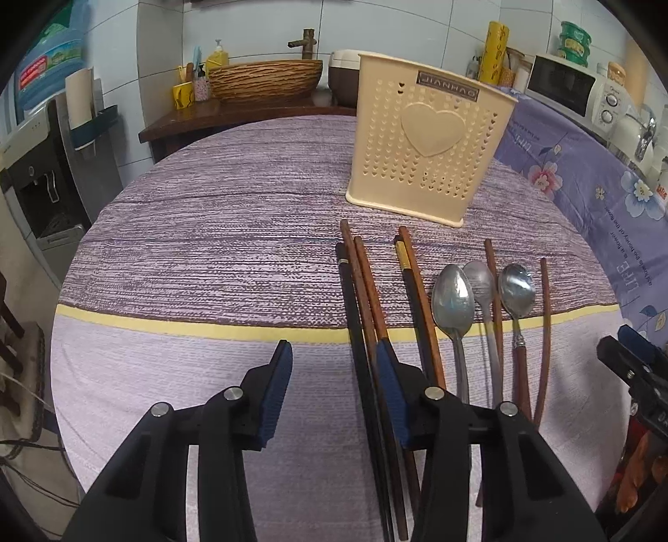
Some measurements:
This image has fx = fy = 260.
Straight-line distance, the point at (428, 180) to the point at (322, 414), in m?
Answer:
~0.218 m.
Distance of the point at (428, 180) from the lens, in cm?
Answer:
~22.2 cm.
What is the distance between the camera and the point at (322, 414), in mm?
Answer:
~129 mm.
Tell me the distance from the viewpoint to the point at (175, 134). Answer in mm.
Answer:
~569 mm.
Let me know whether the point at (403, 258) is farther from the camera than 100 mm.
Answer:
Yes.
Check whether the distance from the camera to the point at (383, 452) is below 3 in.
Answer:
No.
